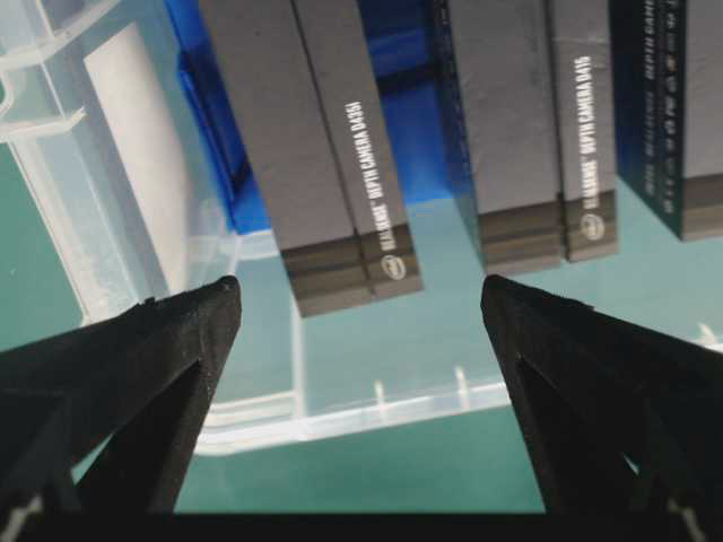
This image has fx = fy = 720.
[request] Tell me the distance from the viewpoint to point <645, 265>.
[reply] 11.8 inches
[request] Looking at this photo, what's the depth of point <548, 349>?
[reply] 4.7 inches
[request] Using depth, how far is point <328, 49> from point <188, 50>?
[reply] 3.7 inches
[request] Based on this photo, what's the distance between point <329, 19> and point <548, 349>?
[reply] 6.3 inches
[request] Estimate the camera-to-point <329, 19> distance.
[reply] 9.5 inches
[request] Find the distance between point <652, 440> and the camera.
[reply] 3.4 inches
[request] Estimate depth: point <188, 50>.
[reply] 12.3 inches
